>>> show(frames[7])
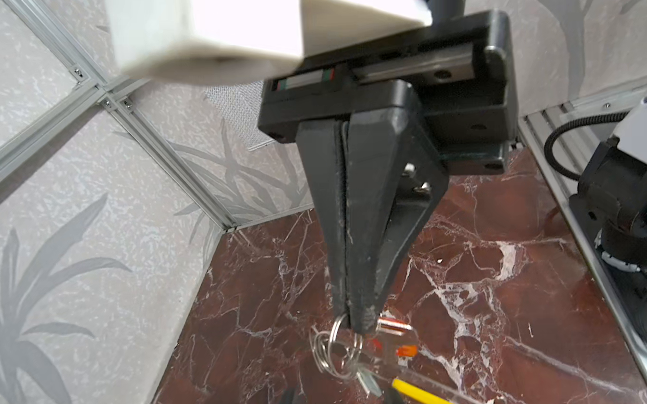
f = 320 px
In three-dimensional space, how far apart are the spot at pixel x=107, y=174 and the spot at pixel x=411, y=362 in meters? 0.646 metres
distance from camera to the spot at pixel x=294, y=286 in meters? 0.598 metres
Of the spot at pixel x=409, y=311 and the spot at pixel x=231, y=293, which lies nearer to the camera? the spot at pixel x=409, y=311
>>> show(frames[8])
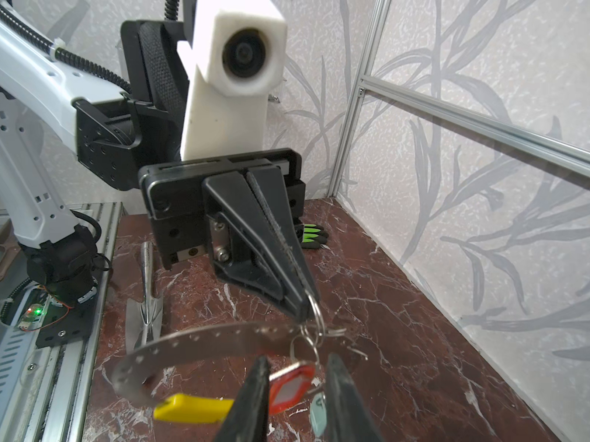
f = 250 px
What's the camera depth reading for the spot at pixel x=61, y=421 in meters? 0.340 metres
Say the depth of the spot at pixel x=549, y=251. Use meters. 0.454 metres
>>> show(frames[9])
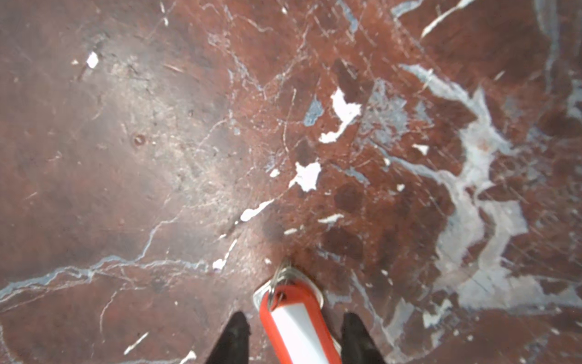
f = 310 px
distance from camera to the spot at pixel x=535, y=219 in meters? 0.103 metres
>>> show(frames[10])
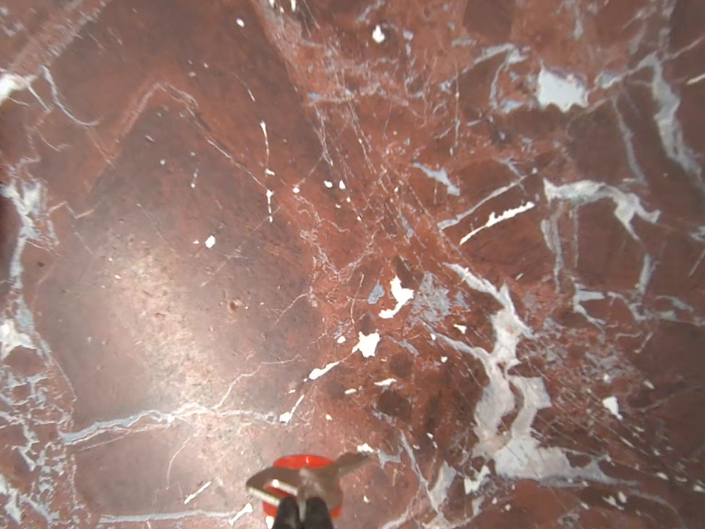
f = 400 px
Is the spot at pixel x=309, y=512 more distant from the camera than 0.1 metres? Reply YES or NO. NO
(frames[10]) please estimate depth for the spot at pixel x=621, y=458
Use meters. 0.165 metres
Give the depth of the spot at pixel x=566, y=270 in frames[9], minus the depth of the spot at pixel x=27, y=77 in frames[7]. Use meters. -0.474 metres
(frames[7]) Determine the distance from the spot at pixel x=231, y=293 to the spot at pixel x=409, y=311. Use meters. 0.381 metres
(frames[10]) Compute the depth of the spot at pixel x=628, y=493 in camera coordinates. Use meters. 0.163 metres
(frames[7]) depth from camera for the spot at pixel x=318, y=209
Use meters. 0.129 metres
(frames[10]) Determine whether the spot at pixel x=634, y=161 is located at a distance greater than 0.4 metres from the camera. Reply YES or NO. NO
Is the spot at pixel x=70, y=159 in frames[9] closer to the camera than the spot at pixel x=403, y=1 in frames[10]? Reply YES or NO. YES
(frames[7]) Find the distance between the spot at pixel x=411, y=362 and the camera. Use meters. 0.404 metres
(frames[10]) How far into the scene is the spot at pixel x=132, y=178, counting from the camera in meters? 0.181 metres
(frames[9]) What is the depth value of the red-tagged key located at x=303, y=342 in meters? 0.118 metres
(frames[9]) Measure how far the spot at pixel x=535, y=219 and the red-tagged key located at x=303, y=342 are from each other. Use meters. 0.088 metres
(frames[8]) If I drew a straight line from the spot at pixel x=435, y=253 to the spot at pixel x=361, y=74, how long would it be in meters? 0.561 metres
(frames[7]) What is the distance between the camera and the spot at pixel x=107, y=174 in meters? 0.660 metres
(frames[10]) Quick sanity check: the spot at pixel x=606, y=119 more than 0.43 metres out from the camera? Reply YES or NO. NO
